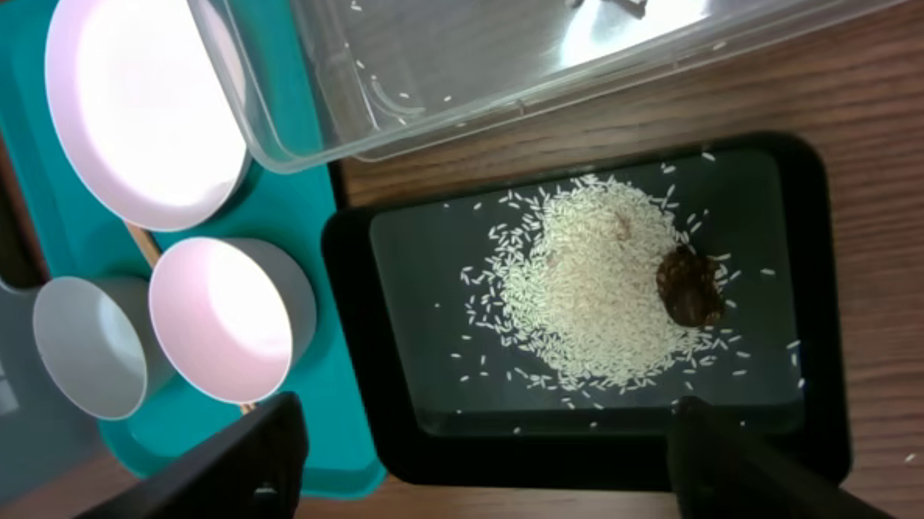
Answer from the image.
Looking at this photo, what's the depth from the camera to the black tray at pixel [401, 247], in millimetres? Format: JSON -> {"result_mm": 338}
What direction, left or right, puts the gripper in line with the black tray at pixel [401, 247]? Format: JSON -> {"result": "left"}
